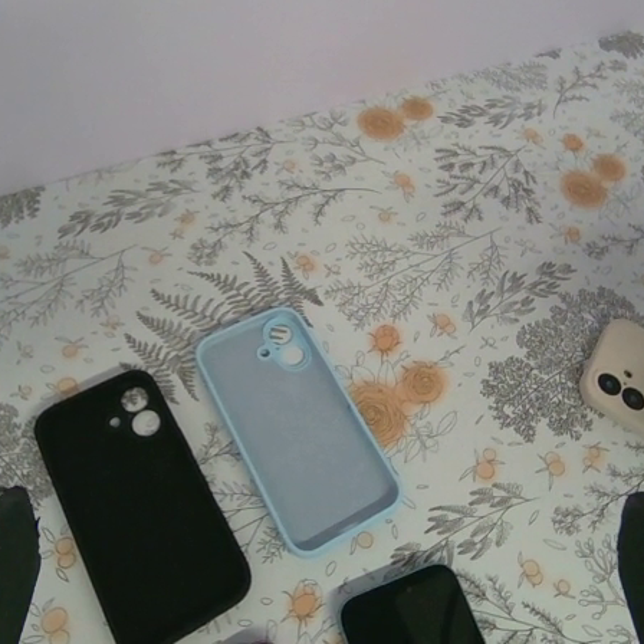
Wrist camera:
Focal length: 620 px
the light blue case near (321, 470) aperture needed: 7.7 centimetres
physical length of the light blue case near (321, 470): 15.2 centimetres
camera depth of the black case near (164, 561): 33.7 centimetres
